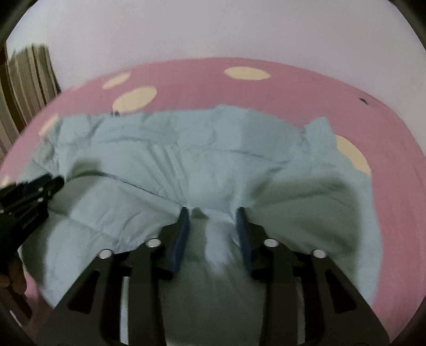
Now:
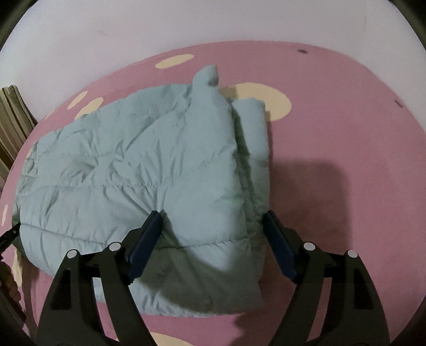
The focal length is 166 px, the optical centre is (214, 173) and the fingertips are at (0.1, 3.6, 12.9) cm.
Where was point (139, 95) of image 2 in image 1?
[248, 120]
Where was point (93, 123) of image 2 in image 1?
[165, 131]
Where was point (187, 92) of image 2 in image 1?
[301, 141]
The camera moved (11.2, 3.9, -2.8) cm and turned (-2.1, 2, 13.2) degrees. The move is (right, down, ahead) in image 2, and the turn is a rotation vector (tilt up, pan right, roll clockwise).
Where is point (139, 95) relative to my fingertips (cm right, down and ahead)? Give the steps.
In image 1: (248, 120)
Lens distortion: too large to triangulate
Depth by eye ≈ 17.9 cm
Right of the camera ≈ -9.5 cm
Down from the camera ≈ -10.0 cm
From the fingertips = (right, down, depth) - fingertips = (-9.5, -10.0, 17.9) - (0.1, 3.6, 12.9) = (-9.6, -13.6, 5.0) cm
Between the fingers? no
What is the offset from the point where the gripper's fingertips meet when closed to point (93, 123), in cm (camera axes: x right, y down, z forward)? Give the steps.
In image 1: (165, 131)
Lens distortion: too large to triangulate
Depth by eye ≈ 18.7 cm
Right of the camera ≈ -17.7 cm
Down from the camera ≈ -7.4 cm
From the fingertips = (right, down, depth) - fingertips = (-17.7, -7.4, 18.7) - (0.1, 3.6, 12.9) = (-17.8, -11.0, 5.8) cm
Between the fingers? no
